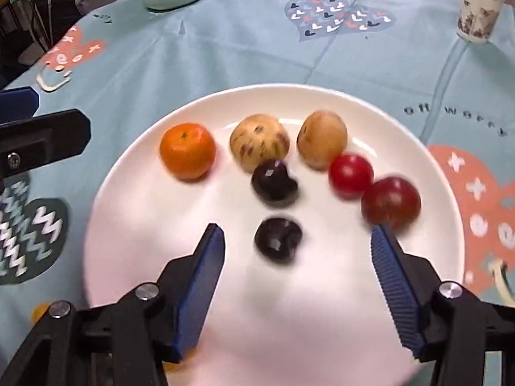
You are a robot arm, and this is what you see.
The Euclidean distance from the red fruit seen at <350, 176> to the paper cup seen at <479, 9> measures 0.33 m.
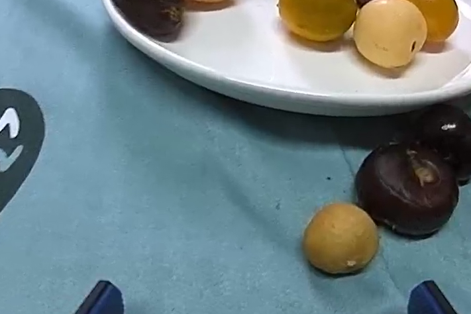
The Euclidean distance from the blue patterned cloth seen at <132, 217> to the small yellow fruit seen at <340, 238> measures 0.08 m.
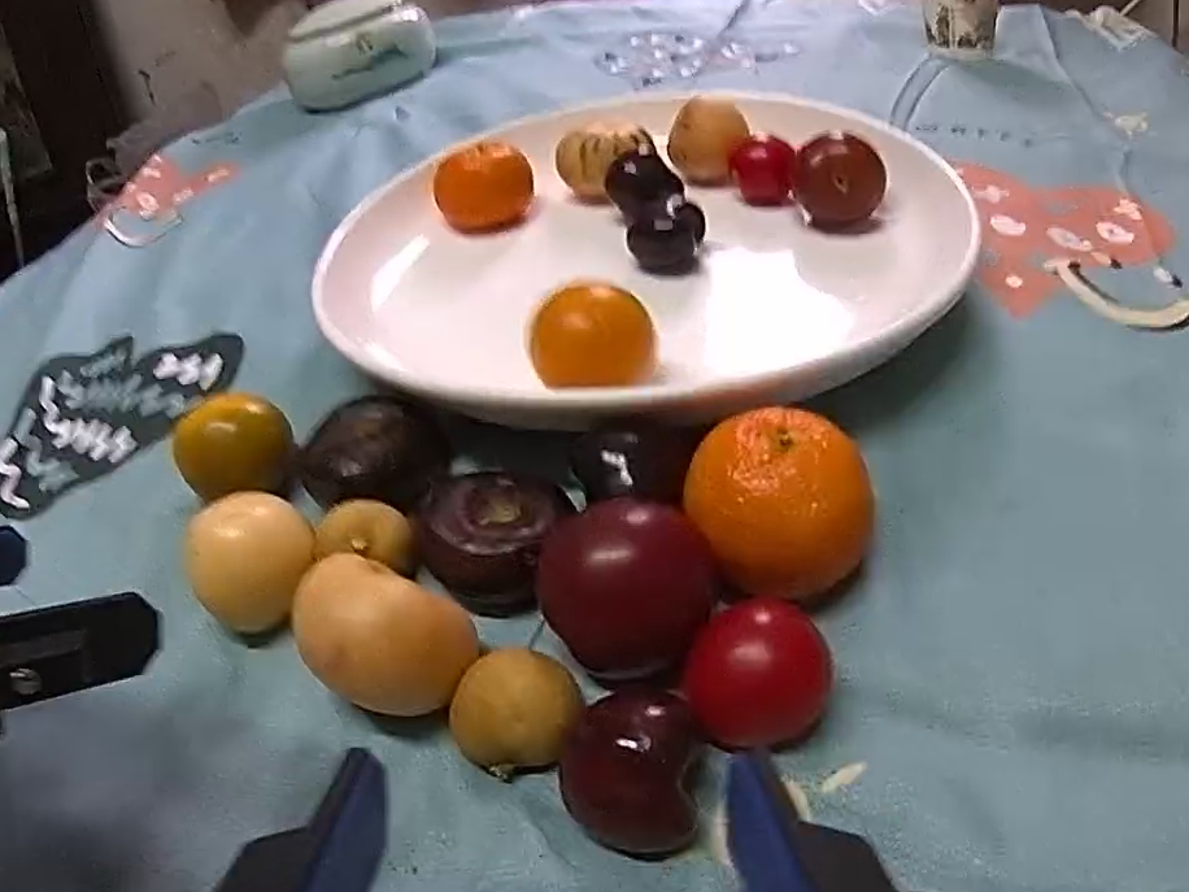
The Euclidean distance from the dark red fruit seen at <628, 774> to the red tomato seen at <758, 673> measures 0.03 m.
